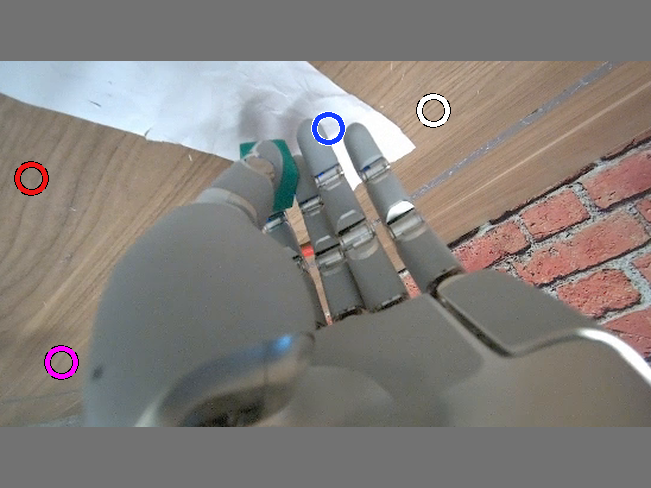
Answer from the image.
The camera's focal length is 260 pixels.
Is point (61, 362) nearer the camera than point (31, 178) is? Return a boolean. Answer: false
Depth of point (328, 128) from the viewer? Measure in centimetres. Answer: about 21.1 centimeters
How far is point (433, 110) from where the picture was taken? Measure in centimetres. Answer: about 24.0 centimeters
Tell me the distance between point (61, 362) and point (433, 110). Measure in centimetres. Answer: about 57.1 centimeters
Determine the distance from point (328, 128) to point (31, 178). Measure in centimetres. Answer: about 19.6 centimeters
